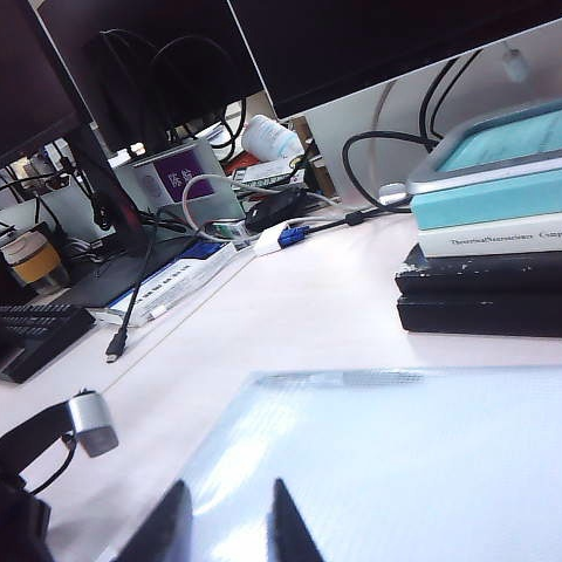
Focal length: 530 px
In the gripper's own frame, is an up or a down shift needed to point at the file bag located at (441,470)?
down
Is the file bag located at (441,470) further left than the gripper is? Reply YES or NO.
NO
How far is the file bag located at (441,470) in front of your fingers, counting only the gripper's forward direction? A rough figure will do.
14 centimeters
